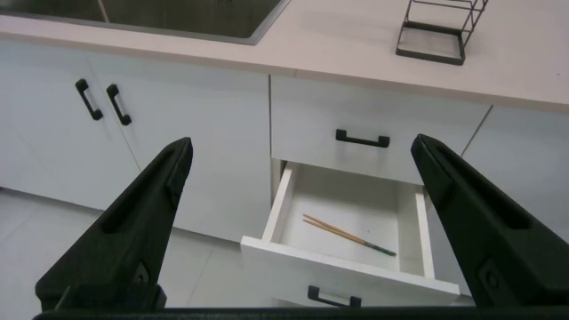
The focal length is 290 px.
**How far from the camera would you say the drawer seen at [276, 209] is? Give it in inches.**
24.2 inches, roughly.

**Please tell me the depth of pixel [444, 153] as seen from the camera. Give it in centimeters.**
Close to 11.6 centimeters.

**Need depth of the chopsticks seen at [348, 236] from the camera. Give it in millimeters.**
I'd estimate 726 millimeters.

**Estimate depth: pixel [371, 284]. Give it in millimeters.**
Roughly 506 millimeters from the viewpoint.

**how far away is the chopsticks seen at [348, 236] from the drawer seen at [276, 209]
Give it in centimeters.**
About 22.8 centimeters, straight-line.

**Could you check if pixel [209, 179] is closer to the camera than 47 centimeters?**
no

